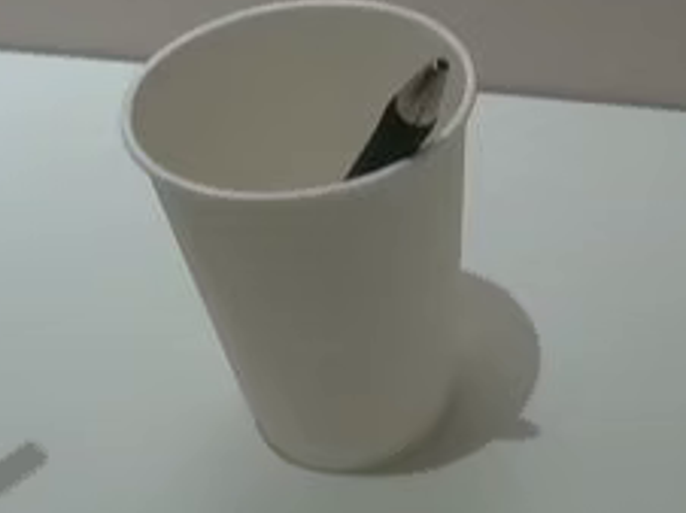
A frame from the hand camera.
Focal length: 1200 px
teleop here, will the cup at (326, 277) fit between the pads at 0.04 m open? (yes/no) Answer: No.
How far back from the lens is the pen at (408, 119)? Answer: It's 0.261 m away.
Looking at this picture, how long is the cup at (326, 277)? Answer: Approximately 0.124 m.
